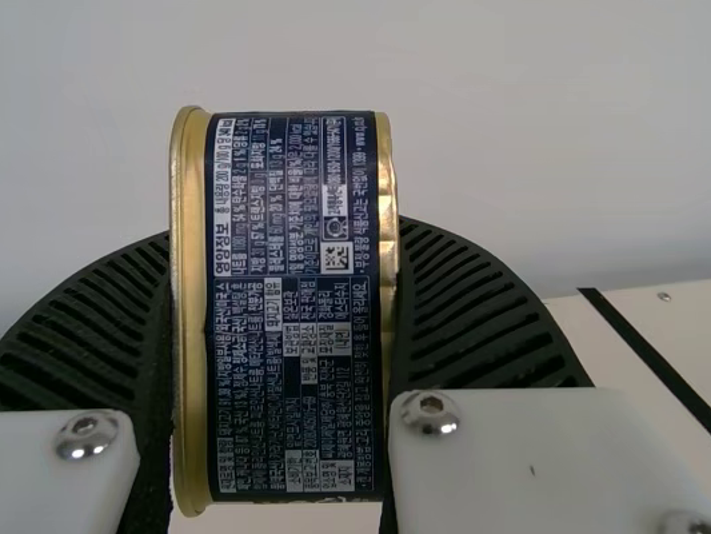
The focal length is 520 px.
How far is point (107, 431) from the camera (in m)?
0.064
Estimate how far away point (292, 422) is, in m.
0.101
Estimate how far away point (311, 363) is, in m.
0.101
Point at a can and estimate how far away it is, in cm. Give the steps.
Position in the image: (284, 210)
Edge pixels: (282, 112), (288, 501)
Apparent size = √((288 - 282)² + (501 - 112)²) = 389 px
True size ≈ 7.7 cm
Distance from the camera = focal length · true size / apparent size = 520 · 7.7 / 389 = 10.3 cm
